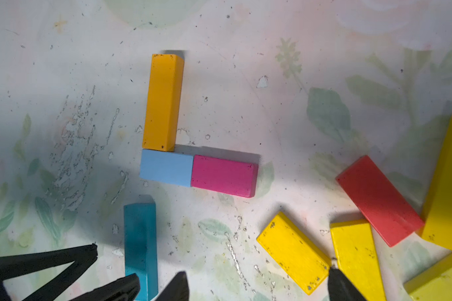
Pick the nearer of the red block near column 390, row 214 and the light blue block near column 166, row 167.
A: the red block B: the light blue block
A
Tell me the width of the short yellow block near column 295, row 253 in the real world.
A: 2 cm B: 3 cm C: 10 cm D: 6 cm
B
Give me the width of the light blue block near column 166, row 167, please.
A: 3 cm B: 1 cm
A
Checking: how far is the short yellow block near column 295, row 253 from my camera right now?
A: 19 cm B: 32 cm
A
